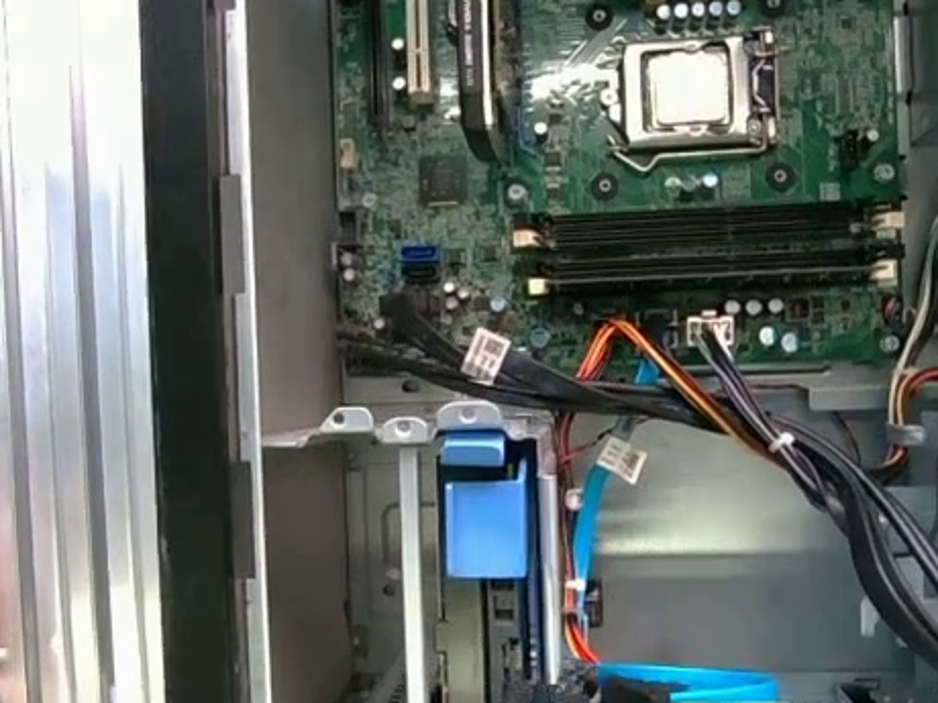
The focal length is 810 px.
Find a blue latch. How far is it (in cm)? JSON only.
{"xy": [488, 498], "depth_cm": 22.0}
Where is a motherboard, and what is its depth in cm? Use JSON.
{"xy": [614, 106], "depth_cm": 35.2}
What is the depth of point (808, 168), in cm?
34.5
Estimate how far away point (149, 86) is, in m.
0.209
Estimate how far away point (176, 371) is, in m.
0.209
